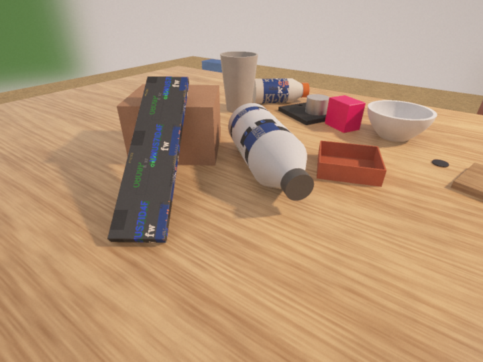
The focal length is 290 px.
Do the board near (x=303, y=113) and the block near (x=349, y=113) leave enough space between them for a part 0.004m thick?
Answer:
Yes
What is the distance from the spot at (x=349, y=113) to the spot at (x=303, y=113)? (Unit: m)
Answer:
0.095
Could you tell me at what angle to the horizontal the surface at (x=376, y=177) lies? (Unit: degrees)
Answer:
90
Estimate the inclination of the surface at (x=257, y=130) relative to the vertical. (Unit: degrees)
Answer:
58
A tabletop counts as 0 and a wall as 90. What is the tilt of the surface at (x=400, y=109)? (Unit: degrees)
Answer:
70
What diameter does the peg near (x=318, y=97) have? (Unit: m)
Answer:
0.041
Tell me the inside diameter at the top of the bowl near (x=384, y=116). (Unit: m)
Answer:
0.087
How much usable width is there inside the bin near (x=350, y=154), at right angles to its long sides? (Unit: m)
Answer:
0.064
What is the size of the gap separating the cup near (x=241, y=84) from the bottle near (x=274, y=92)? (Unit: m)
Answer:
0.012
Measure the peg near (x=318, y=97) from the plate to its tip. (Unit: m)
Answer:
0.028
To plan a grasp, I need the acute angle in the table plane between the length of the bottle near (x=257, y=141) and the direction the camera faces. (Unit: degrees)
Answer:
15
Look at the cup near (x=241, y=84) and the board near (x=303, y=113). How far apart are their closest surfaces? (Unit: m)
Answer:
0.053
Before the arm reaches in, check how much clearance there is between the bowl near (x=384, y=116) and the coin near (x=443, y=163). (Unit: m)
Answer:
0.050
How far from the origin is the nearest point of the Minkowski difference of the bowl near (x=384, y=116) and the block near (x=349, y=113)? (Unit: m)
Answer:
0.004
